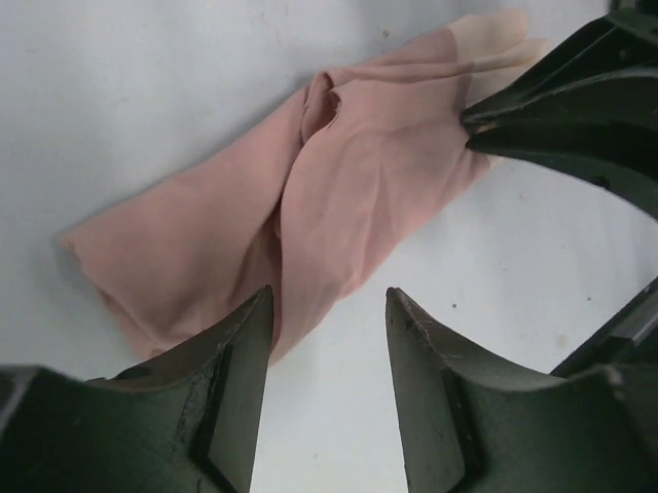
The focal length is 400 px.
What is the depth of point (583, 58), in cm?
18.7
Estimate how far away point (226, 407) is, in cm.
8.5
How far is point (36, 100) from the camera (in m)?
0.132
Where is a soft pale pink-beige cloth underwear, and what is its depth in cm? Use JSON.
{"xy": [304, 204], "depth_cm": 17.0}
